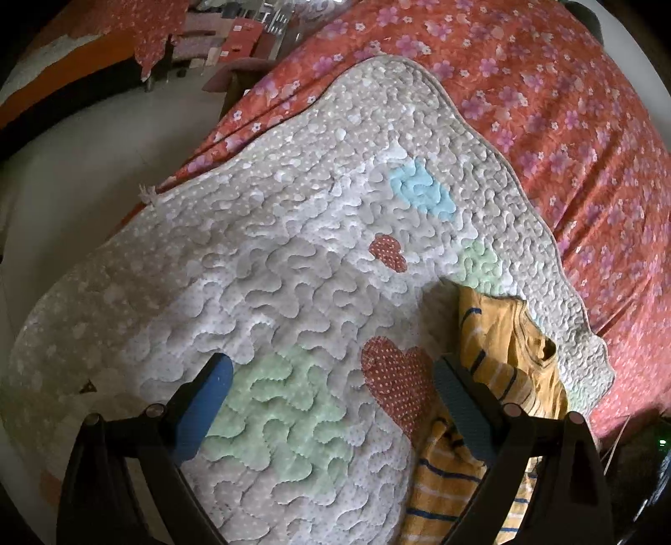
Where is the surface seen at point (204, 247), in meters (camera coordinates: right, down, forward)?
(-0.096, -0.026, 0.175)

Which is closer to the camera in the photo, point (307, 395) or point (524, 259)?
point (307, 395)

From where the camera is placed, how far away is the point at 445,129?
25.4 cm

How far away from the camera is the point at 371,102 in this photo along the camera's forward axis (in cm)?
25.2

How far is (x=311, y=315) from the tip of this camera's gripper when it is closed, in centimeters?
5.5

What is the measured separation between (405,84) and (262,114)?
0.578 ft

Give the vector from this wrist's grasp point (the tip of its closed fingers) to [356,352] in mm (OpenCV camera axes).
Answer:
(17, 16, 54)

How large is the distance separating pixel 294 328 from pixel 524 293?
0.34 metres

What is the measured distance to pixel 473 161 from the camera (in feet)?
0.86

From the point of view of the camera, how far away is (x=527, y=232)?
0.903 feet

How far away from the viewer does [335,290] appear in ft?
0.67

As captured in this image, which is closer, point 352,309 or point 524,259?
point 352,309

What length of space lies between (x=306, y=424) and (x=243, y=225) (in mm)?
156

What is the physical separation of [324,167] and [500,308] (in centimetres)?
27.5

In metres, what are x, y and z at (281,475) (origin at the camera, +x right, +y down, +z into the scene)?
(-0.029, 0.106, 0.112)

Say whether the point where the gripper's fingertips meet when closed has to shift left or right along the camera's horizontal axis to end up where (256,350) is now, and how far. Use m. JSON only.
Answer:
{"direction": "left", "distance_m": 0.047}

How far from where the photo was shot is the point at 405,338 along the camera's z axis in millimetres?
218

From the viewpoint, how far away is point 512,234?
281mm

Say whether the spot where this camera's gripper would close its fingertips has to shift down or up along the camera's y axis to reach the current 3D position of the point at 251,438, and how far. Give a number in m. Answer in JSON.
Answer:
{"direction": "down", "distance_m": 0.050}

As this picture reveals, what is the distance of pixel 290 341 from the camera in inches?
6.46

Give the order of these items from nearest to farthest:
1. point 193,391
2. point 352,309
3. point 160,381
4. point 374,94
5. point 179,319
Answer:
point 193,391 → point 160,381 → point 179,319 → point 352,309 → point 374,94

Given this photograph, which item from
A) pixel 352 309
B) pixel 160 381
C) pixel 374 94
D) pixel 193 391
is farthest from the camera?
pixel 374 94

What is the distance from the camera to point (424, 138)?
0.26 metres

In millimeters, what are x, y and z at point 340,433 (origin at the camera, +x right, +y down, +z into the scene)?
(4, 95, 144)

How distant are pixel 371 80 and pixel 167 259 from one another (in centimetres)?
29.1

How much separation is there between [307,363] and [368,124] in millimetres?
265
